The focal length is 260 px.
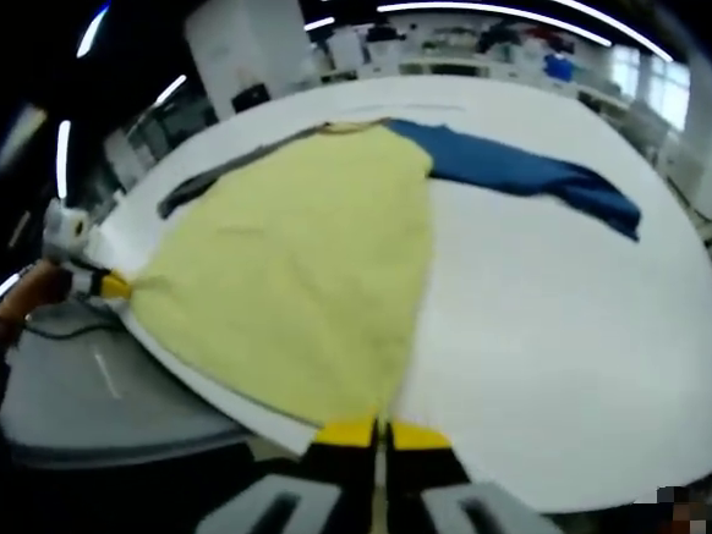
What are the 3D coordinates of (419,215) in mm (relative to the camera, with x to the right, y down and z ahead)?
(48, -41, 193)

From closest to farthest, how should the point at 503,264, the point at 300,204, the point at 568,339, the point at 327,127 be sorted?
the point at 568,339, the point at 503,264, the point at 300,204, the point at 327,127

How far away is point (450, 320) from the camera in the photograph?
137 millimetres

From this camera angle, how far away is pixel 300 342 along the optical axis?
0.468 feet

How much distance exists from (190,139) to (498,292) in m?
1.83

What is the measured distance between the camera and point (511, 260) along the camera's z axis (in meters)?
0.15

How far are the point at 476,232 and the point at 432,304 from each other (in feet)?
0.22

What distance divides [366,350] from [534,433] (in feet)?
0.34

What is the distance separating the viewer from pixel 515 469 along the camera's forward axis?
7.7 cm

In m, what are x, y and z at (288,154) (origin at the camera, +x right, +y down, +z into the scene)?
(-0.101, -0.167, 0.343)

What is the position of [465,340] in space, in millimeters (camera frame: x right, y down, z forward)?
(60, 40, 127)

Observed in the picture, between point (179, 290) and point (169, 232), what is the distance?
19.2cm

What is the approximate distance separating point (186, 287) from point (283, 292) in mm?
117

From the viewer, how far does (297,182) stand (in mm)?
276

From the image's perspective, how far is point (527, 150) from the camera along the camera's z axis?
263 millimetres

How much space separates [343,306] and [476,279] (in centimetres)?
8.4

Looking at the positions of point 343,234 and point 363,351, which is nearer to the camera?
point 363,351

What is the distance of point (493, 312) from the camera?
0.433ft

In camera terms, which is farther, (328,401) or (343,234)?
(343,234)

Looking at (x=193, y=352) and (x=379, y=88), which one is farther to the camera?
(x=379, y=88)

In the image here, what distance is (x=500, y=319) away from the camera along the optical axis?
128 mm

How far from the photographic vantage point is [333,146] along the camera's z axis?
1.066 feet

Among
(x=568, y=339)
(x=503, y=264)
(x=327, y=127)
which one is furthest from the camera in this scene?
(x=327, y=127)
